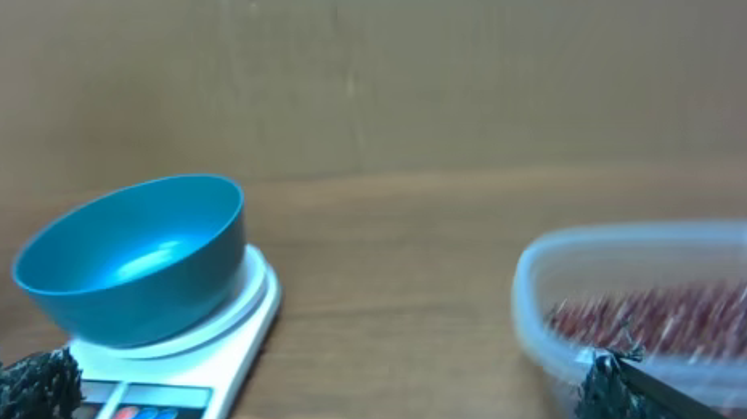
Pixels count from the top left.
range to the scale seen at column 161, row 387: 34.0 centimetres
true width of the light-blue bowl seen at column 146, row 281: 13.6 centimetres
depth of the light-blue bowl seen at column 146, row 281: 31.6 centimetres
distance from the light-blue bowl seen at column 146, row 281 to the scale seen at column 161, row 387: 7.8 centimetres
